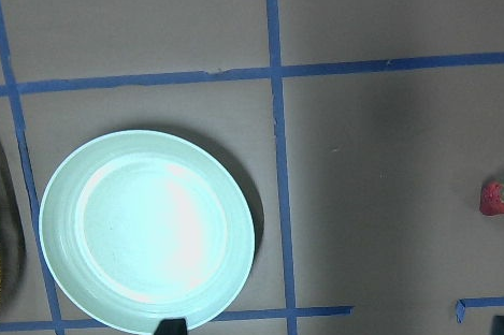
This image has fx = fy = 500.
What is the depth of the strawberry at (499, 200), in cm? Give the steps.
Actual size ≈ 3.0 cm
Edge pixels: (499, 180), (499, 214)
Size in pixels = 214 − 180 = 34 px
Distance = focal length × actual size ÷ size in pixels = 500 × 3.0 ÷ 34 = 44.1 cm
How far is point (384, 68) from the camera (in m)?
0.444
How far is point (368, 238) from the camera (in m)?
0.487
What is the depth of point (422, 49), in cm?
44.0
